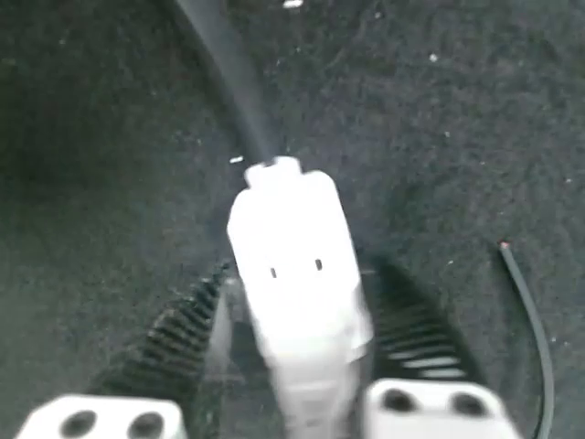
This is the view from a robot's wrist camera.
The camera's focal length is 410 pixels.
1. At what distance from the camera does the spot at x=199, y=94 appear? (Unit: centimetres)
10 centimetres.
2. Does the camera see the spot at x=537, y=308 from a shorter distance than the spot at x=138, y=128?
Nope.
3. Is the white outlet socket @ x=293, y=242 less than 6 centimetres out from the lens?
Nope.
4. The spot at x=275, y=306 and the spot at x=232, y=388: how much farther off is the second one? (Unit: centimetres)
4 centimetres.
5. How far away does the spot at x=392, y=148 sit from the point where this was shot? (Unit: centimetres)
11 centimetres.
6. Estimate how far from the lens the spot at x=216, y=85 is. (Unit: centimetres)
10 centimetres.
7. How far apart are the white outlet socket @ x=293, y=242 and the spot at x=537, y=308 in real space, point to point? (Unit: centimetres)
9 centimetres.
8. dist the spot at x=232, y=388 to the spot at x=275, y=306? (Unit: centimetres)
6 centimetres.
